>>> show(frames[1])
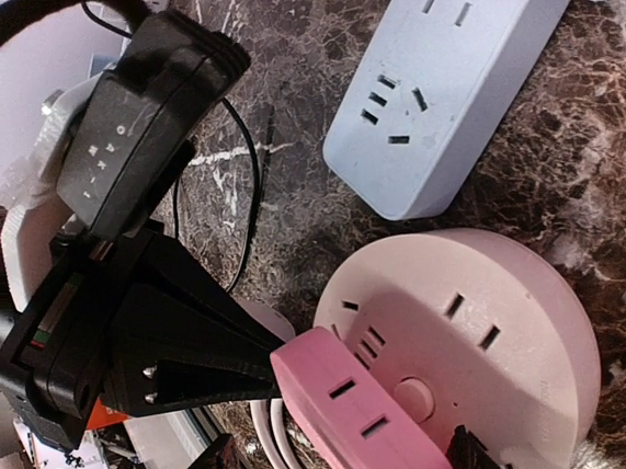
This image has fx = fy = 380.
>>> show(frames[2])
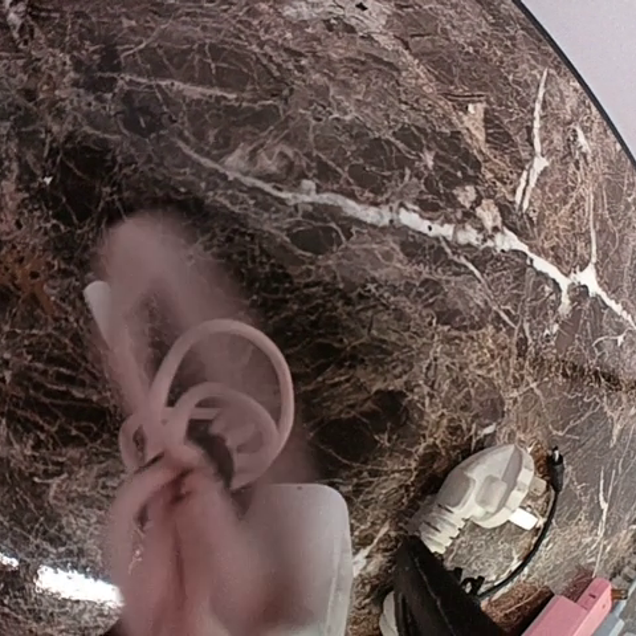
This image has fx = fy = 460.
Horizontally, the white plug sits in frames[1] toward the right.
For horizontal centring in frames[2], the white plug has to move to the left.
